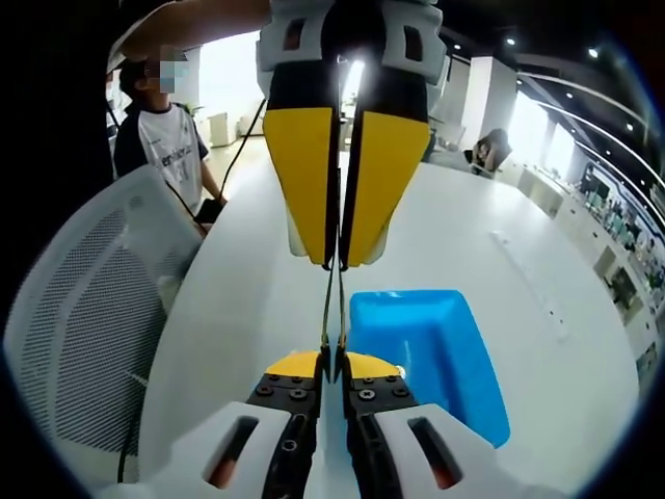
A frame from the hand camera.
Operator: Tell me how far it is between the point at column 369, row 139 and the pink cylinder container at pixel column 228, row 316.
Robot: I can't find the pink cylinder container in this picture.
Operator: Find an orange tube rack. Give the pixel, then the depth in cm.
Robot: No orange tube rack in view, so I can't say.
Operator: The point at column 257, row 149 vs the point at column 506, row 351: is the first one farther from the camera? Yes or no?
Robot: yes
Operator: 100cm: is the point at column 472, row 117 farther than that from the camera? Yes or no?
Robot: yes
